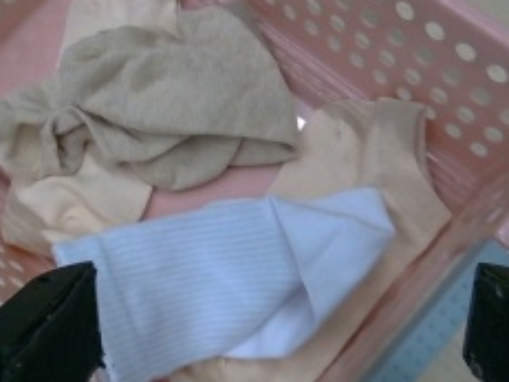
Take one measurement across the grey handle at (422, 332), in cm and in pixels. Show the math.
Actual size ~ 1.3 cm
Edges: (410, 322), (442, 349)
Size in the image = sqrt((442 - 410)**2 + (349 - 322)**2) = 42 px
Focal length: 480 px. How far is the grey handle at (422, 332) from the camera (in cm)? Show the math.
Distance from the camera = focal length * actual size / size in the image = 480 * 1.3 / 42 = 14.9 cm
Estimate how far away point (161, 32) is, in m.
0.26
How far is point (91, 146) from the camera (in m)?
0.27
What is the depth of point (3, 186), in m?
0.27
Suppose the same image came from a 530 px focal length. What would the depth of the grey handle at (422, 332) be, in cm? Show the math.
Distance from the camera = focal length * actual size / size in the image = 530 * 1.3 / 42 = 16.4 cm
